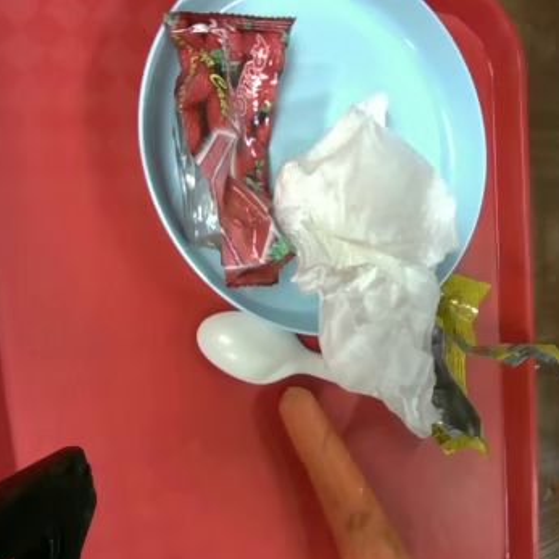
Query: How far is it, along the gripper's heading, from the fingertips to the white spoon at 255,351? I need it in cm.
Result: 14.1 cm.
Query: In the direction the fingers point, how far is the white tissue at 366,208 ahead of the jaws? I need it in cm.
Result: 15.1 cm.
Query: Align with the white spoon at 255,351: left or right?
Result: Left.
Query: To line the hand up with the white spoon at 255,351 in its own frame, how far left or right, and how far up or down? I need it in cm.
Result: Left: 4.5 cm / down: 6.5 cm.
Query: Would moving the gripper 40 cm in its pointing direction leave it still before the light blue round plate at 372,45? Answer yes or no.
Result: No.
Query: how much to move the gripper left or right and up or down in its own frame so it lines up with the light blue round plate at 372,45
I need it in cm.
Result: Right: 1.2 cm / up: 6.7 cm.
